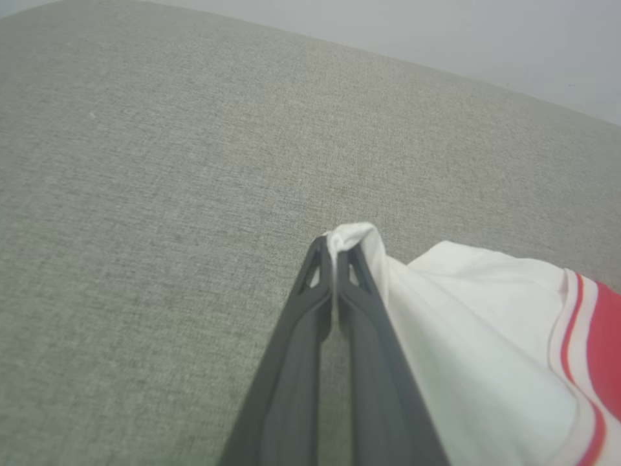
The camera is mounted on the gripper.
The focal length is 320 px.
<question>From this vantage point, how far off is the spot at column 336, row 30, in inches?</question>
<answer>20.3 in</answer>
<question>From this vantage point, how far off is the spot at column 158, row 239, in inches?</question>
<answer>5.9 in</answer>
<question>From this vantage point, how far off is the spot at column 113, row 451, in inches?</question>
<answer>4.2 in</answer>
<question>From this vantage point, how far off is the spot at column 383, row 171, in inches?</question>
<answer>7.8 in</answer>
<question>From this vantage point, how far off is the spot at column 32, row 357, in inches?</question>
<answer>4.7 in</answer>
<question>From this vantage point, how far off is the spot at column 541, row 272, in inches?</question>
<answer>6.2 in</answer>
